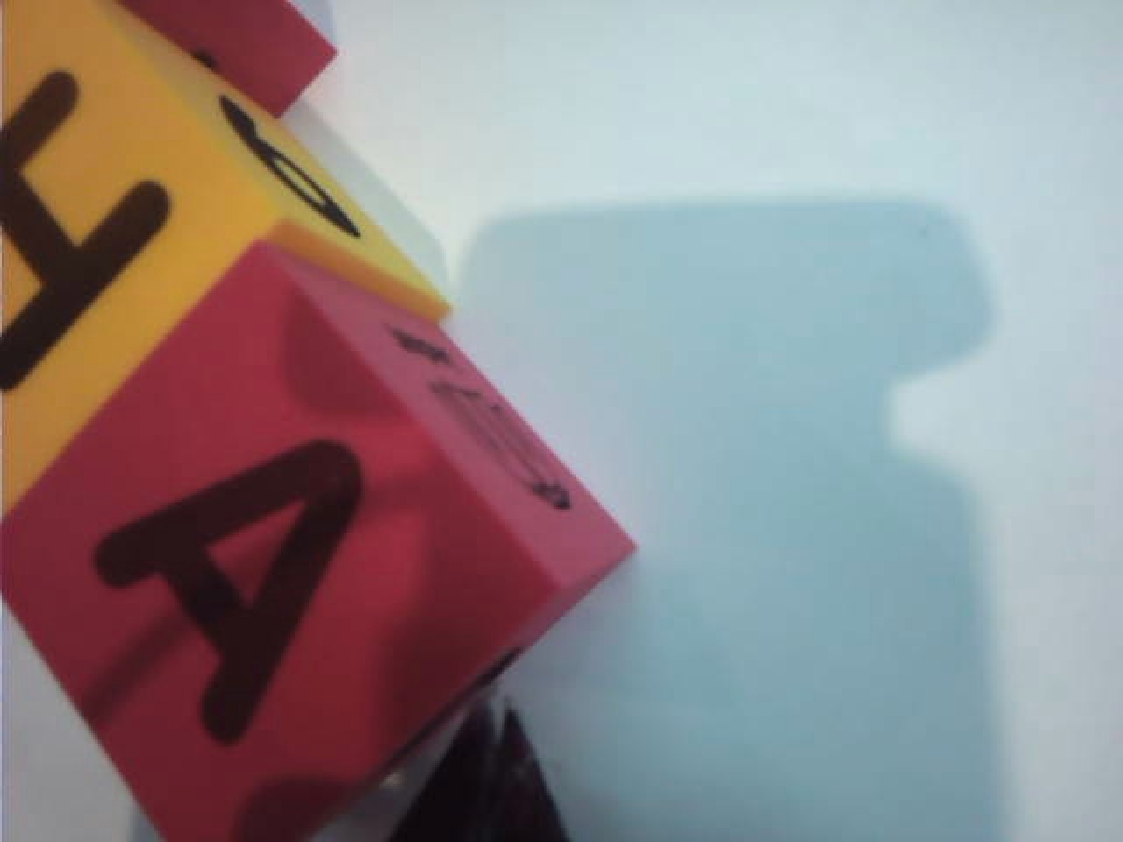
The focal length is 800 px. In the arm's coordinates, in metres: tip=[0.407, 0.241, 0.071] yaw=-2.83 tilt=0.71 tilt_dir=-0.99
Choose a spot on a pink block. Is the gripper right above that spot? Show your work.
Pink block: pixel (264, 579)
Going straight down, the gripper lands at: (560, 681)
Gap right in the image ≈ -0.019 m
Gap up in the image ≈ 0.018 m
Image right, in the arm's axes = (cos(yaw), sin(yaw)) = (cos(-2.83), sin(-2.83)) = (-0.952, -0.307)
Image up, in the arm's axes = (-sin(yaw), cos(yaw)) = (0.307, -0.952)
Move = gap right · image right + gap up · image up = -0.019 · (-0.952, -0.307) + 0.018 · (0.307, -0.952) = (0.024, -0.011) m
Goal = tip + move = (0.407, 0.241) + (0.024, -0.011) = (0.431, 0.230) m
Distance to move = √(0.024² + (-0.011)²) = 0.026 m
Lined up (within 0.02 m)? 0.026 ≥ 0.02, so no
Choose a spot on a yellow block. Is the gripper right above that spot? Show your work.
Yellow block: pixel (104, 230)
Going straight down, the gripper lands at: (560, 681)
Gap right in the image ≈ -0.041 m
Gap up in the image ≈ 0.056 m
Image right, in the arm's axes = (cos(yaw), sin(yaw)) = (cos(-2.83), sin(-2.83)) = (-0.952, -0.307)
Image up, in the arm's axes = (-sin(yaw), cos(yaw)) = (0.307, -0.952)
Move = gap right · image right + gap up · image up = -0.041 · (-0.952, -0.307) + 0.056 · (0.307, -0.952) = (0.056, -0.041) m
Goal = tip + move = (0.407, 0.241) + (0.056, -0.041) = (0.463, 0.200) m
Distance to move = √(0.056² + (-0.041)²) = 0.069 m
Lined up (within 0.02 m)? 0.069 ≥ 0.02, so no
